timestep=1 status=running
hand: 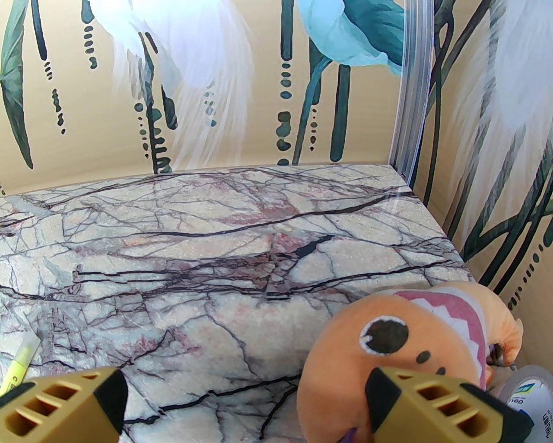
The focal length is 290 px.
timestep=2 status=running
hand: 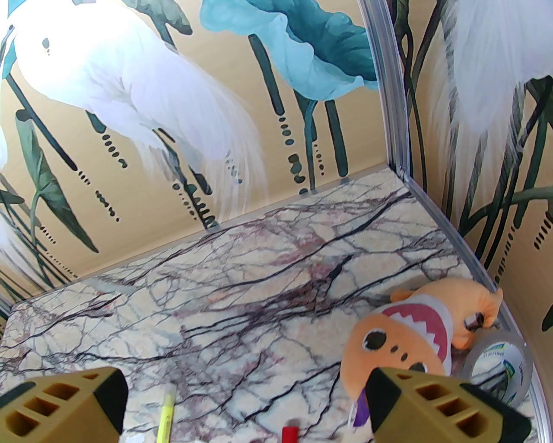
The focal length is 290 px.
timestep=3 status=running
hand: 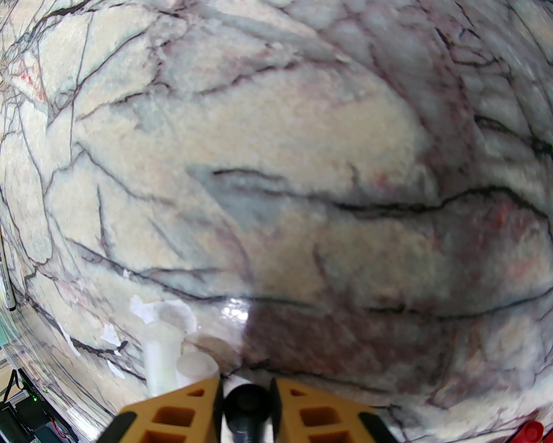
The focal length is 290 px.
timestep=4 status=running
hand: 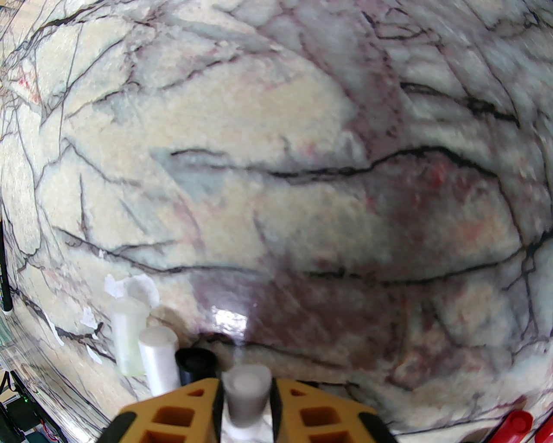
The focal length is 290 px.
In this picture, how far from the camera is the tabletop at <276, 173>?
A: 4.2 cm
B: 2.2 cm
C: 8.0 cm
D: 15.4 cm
C
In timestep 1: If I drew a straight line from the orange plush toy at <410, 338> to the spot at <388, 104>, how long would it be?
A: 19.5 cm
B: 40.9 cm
B
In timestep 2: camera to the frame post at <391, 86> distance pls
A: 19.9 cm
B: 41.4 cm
B
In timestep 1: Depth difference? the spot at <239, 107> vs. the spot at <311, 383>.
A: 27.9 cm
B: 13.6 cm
A
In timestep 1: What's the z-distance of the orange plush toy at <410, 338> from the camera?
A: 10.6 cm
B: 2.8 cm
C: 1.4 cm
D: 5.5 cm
A
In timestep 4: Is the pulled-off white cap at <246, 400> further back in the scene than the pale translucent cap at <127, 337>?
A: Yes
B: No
B
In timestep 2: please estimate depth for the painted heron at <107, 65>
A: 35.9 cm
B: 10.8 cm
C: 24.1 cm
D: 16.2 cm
A
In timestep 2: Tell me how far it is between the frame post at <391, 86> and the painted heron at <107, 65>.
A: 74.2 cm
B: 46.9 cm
B
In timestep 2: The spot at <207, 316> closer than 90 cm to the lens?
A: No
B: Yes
B
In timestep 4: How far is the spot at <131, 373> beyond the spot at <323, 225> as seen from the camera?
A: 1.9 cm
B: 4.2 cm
B
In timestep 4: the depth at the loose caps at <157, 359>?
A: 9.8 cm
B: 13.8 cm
A
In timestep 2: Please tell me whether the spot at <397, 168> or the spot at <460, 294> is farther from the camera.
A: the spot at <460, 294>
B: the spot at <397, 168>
B
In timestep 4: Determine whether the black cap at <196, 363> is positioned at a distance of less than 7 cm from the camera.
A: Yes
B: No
B
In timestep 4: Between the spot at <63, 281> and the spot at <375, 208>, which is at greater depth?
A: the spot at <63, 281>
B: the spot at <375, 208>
A
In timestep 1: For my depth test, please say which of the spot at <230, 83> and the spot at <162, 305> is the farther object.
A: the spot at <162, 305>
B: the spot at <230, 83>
B
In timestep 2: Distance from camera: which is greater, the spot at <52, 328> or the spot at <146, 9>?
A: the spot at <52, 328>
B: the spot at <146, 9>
A
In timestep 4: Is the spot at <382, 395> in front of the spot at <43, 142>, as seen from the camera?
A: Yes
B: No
A
